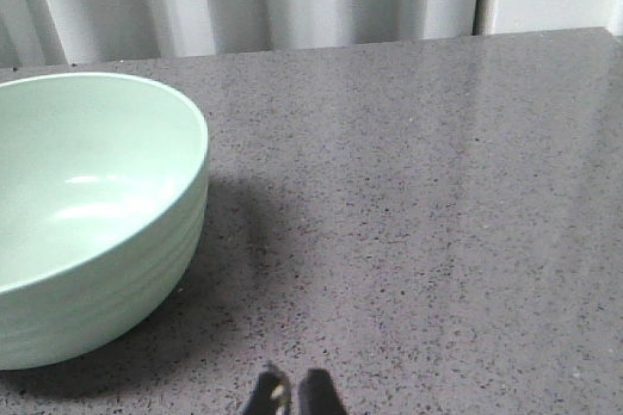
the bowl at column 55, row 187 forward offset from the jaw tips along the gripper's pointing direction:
11.0 in
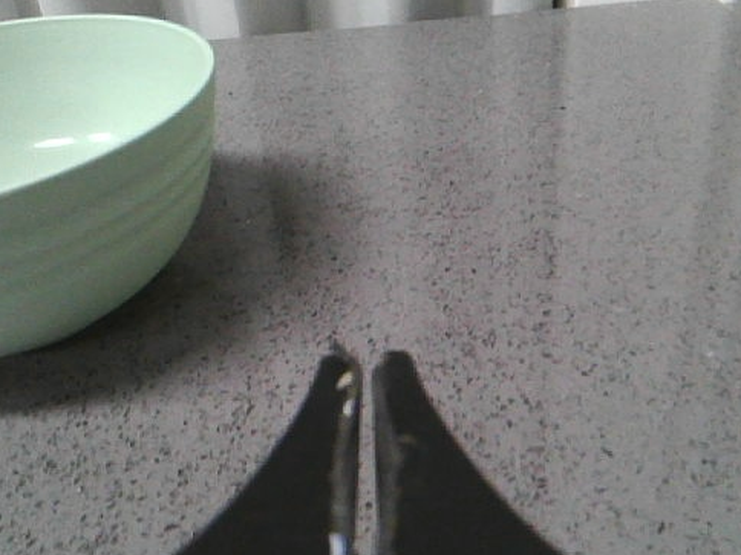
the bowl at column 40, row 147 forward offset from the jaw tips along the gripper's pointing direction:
10.9 in
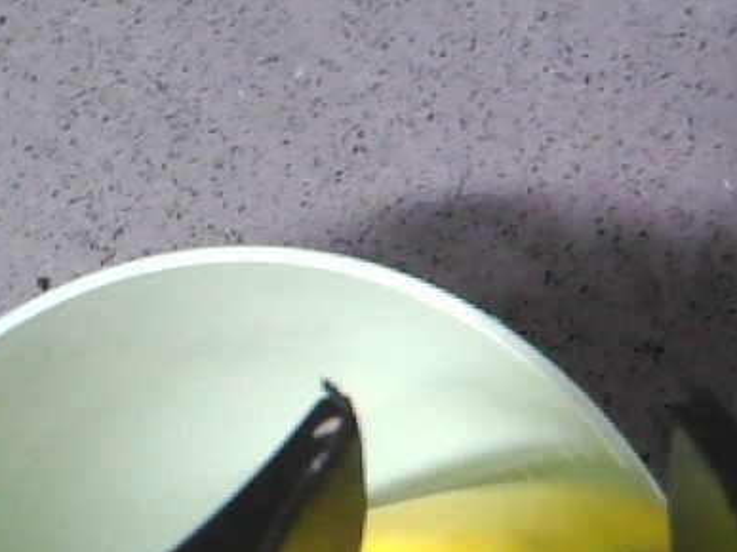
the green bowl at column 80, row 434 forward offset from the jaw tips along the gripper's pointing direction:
3.8 in
